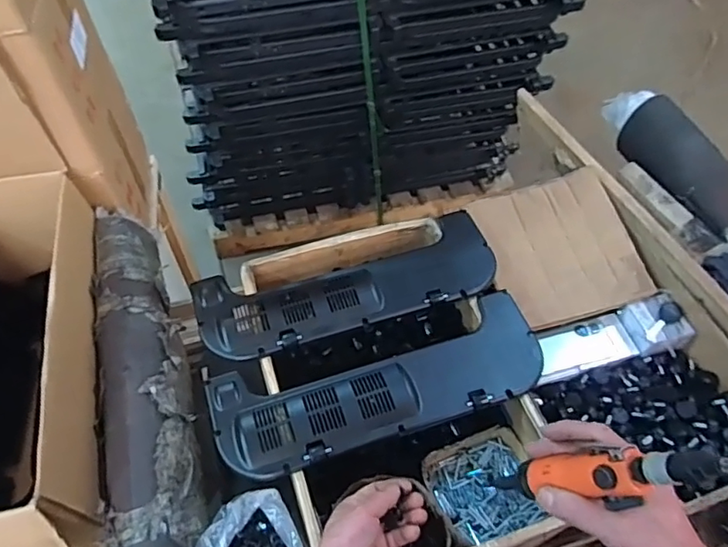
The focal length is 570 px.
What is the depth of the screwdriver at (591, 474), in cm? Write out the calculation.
Edge pixels: (489, 483), (722, 465)
Actual size across the line of sight ≈ 20.0 cm
Size in pixels = √((722 - 489)² + (483 - 465)²) = 234 px
Distance from the camera = focal length × actual size / size in pixels = 570 × 20.0 / 234 = 48.7 cm
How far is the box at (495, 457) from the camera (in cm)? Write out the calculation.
Edge pixels: (466, 438), (505, 536)
Actual size across the line of sight ≈ 15.8 cm
Size in pixels = √((505 - 466)² + (536 - 438)²) = 105 px
Distance from the camera = focal length × actual size / size in pixels = 570 × 15.8 / 105 = 85.8 cm
